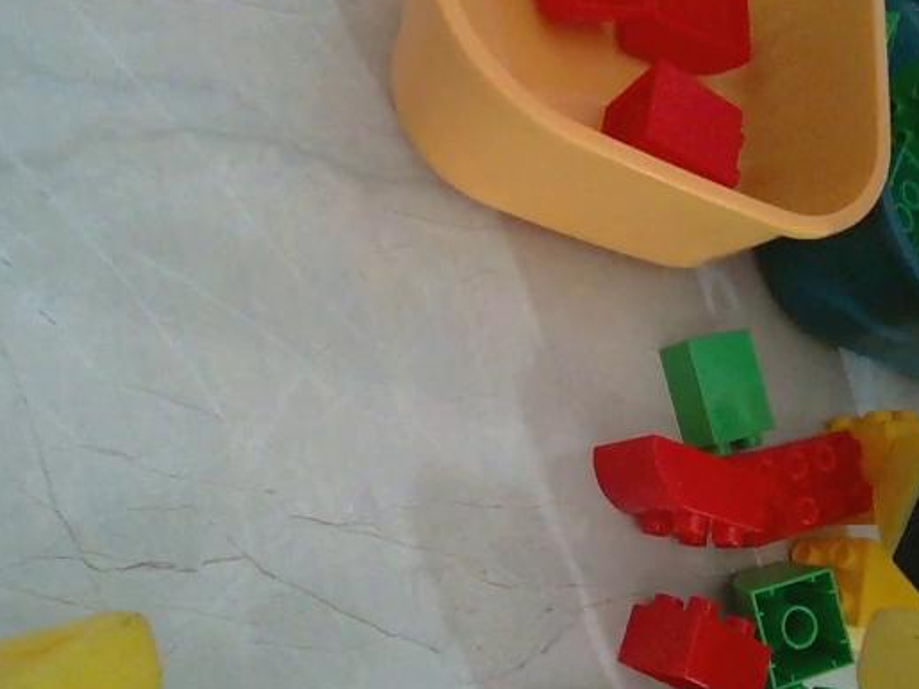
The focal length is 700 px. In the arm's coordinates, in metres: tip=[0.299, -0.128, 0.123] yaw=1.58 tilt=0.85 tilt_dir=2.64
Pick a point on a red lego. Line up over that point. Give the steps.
Red lego: pixel (703, 654)
Going straight down, the gripper lands at: (307, 612)
Error right in the image: about 0.106 m
Error up in the image: about -0.013 m
Image right, in the arm's axes = (cos(yaw), sin(yaw)) = (cos(1.58), sin(1.58)) = (-0.009, 1.000)
Image up, in the arm's axes = (-sin(yaw), cos(yaw)) = (-1.000, -0.009)
Move = error right * image right + error up * image up = 0.106 * (-0.009, 1.000) + (-0.013) * (-1.000, -0.009) = (0.012, 0.106) m
New position = tip + move = (0.299, -0.128) + (0.012, 0.106) = (0.311, -0.022) m
Distance to move = sqrt(0.012^2 + 0.106^2) = 0.107 m
Lined up before moving (within 0.02 m)? 0.107 >= 0.02, so no
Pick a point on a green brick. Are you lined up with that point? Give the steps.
Green brick: pixel (712, 372)
Going straight down, the gripper lands at: (307, 612)
Error right in the image: about 0.132 m
Error up in the image: about 0.078 m
Image right, in the arm's axes = (cos(yaw), sin(yaw)) = (cos(1.58), sin(1.58)) = (-0.009, 1.000)
Image up, in the arm's axes = (-sin(yaw), cos(yaw)) = (-1.000, -0.009)
Move = error right * image right + error up * image up = 0.132 * (-0.009, 1.000) + 0.078 * (-1.000, -0.009) = (-0.079, 0.131) m
New position = tip + move = (0.299, -0.128) + (-0.079, 0.131) = (0.220, 0.003) m
Distance to move = sqrt((-0.079)^2 + 0.131^2) = 0.153 m
Lined up (within 0.02 m)? 0.153 >= 0.02, so no
